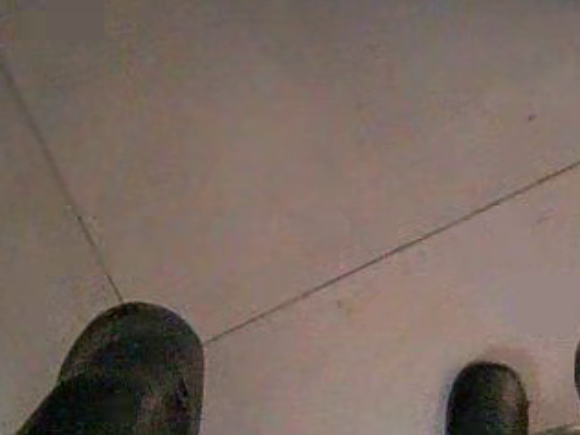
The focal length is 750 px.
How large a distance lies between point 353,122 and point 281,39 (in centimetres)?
9.3

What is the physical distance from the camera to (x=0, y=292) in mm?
689

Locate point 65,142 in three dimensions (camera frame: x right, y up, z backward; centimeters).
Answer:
(-19.7, 6.5, -68.5)

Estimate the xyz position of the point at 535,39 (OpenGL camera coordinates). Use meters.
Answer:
(0.207, 0.149, -0.629)

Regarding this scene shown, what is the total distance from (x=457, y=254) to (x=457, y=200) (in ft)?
0.149

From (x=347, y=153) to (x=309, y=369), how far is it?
0.192 metres

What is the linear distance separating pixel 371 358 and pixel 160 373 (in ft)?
1.883

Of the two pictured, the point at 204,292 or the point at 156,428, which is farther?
the point at 204,292

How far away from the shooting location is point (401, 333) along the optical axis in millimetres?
637

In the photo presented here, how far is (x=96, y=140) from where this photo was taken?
681mm

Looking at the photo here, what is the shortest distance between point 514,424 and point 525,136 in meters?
0.242

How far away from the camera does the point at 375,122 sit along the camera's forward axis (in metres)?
0.644

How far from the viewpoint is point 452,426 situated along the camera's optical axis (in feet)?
1.989

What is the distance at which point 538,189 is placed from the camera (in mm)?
623

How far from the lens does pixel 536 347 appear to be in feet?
2.025

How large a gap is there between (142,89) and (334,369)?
0.979 ft

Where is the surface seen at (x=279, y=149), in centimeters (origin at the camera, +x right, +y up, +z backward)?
(-0.7, 5.8, -65.7)

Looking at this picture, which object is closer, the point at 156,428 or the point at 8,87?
the point at 156,428

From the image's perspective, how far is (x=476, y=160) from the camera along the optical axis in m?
0.631

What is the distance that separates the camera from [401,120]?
25.24 inches
